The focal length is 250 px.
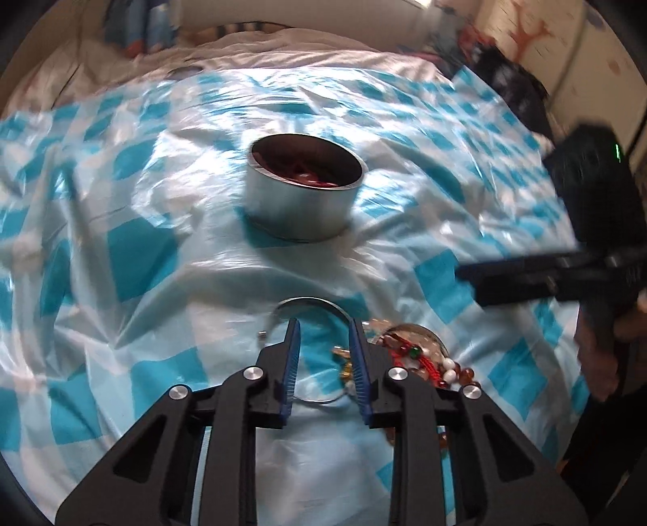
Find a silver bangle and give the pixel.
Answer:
(309, 302)

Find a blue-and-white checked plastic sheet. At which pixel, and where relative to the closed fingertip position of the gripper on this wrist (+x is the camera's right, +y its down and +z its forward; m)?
[134, 251], offset (-0.133, -0.044, 0.010)

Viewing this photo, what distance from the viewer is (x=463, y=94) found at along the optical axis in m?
0.626

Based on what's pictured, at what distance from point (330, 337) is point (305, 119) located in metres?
0.313

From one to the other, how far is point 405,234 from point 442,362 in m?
0.118

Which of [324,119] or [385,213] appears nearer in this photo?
[385,213]

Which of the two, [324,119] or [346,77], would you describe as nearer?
[324,119]

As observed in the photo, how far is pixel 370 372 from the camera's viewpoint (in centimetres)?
8.0

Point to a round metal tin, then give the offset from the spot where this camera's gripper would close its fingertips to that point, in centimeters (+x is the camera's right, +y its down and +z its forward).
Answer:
[305, 194], offset (-1.0, -8.0, 2.8)

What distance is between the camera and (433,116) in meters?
0.456

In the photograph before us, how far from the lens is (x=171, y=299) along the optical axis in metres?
0.137

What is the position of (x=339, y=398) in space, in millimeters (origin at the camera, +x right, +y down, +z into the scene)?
(10, 75, 125)

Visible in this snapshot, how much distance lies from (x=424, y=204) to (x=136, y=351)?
0.928 feet

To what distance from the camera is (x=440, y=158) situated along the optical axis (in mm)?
318

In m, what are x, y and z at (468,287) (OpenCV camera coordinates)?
(0.130, 0.021, 0.193)

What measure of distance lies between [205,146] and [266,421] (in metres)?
0.260

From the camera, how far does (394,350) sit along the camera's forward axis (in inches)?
5.84

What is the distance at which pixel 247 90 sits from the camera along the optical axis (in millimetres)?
367

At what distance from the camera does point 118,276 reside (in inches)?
5.24

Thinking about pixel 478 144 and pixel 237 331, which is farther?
pixel 478 144
